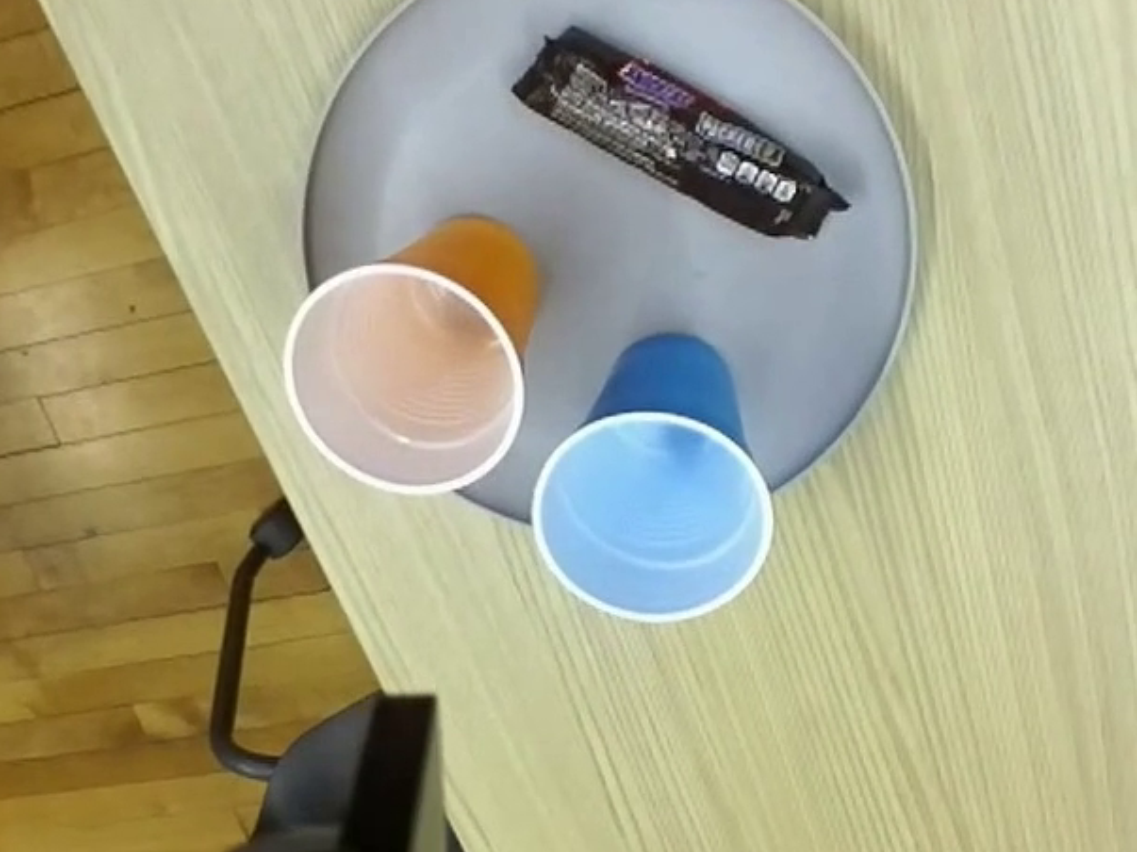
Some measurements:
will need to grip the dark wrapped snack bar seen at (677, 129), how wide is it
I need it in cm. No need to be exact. 4 centimeters
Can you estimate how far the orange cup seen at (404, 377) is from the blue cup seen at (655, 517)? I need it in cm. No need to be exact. 13 centimeters
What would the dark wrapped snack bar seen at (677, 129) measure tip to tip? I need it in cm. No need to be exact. 13 centimeters
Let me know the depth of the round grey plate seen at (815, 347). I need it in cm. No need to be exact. 61 centimeters
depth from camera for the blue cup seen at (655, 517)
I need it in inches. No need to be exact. 24 inches
